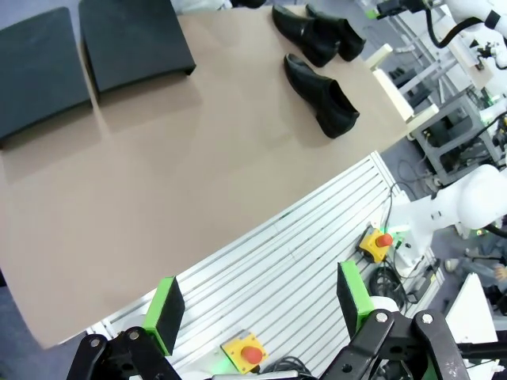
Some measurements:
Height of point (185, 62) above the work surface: 6.5 centimeters
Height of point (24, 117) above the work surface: 6.9 centimeters
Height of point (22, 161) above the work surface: 0.0 centimeters
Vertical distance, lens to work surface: 52.6 centimeters
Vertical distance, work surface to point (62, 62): 8.6 centimeters
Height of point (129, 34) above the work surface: 8.8 centimeters
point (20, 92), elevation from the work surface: 8.1 centimeters
